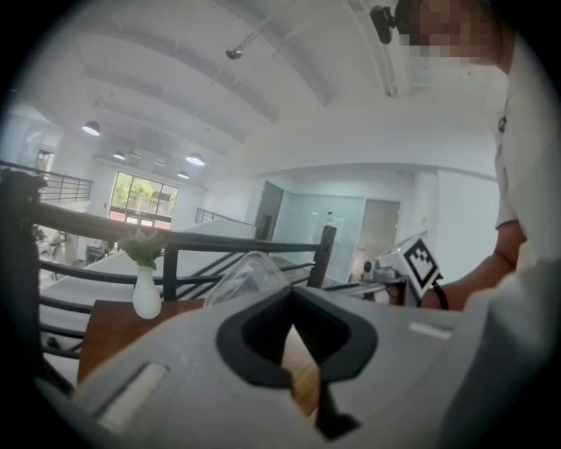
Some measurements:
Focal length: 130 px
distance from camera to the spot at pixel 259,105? 266.6 cm
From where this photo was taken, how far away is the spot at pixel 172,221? 547.7 cm
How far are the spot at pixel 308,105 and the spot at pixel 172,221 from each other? 742.5 cm
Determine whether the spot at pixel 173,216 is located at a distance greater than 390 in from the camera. no
